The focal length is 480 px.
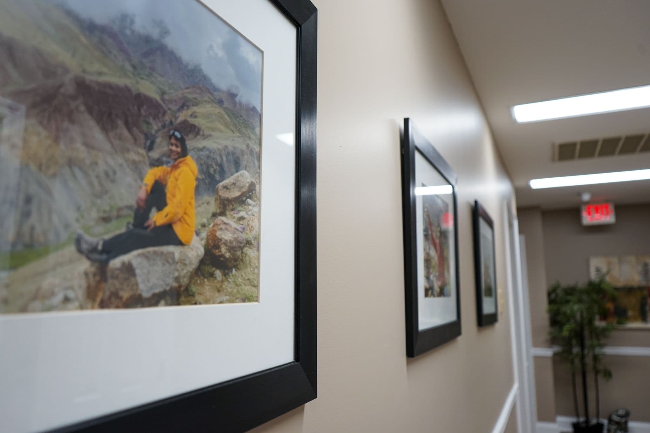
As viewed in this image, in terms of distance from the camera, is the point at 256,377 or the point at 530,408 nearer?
the point at 256,377

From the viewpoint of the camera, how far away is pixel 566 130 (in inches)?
132

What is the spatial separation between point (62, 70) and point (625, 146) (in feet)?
13.5

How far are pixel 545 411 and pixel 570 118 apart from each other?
13.2ft

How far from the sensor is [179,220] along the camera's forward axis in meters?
0.44

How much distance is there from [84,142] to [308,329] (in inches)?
16.0

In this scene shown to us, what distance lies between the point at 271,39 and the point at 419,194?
755 mm

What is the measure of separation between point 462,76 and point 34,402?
7.72 ft

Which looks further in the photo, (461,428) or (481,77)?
(481,77)

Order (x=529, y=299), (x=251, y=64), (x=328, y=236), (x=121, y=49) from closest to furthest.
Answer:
(x=121, y=49), (x=251, y=64), (x=328, y=236), (x=529, y=299)

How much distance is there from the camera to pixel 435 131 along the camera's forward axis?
5.47ft

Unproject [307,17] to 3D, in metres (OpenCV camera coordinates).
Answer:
(-0.03, -0.30, 0.72)

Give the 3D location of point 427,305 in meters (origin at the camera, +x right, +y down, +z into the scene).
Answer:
(0.28, 0.24, 1.29)

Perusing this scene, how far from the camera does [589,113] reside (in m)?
3.00

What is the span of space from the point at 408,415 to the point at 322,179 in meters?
0.68

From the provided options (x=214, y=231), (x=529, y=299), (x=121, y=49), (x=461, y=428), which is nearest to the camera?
(x=121, y=49)

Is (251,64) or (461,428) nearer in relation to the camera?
(251,64)

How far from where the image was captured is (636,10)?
6.34 feet

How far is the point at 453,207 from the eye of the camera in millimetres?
1771

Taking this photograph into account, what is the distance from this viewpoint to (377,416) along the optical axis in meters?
0.94

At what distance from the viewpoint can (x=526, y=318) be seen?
6047mm

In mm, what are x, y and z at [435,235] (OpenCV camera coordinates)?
(335, 59, 1441)

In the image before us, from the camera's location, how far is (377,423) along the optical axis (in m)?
0.94
